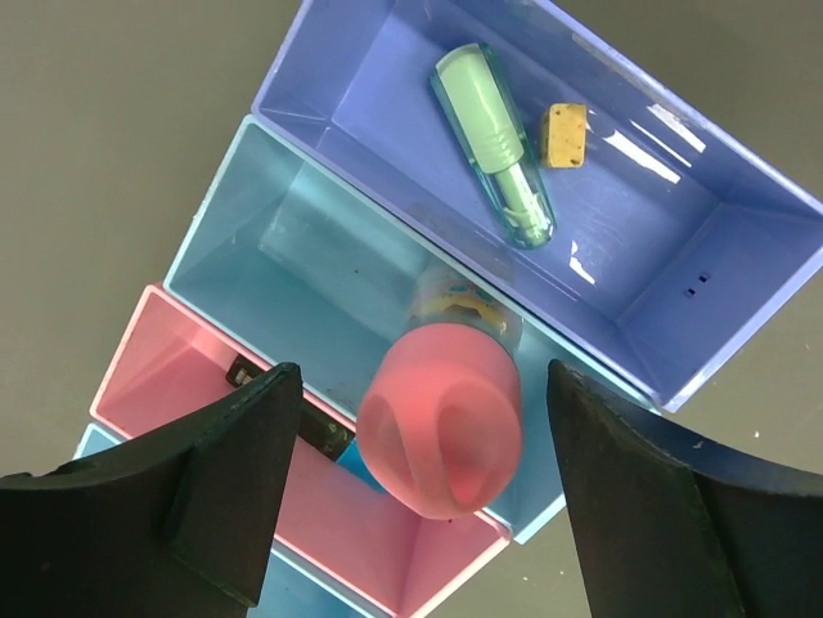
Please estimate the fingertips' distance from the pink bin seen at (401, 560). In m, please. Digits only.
0.14
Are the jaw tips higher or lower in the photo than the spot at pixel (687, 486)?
higher
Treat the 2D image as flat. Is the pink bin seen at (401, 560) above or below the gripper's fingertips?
below
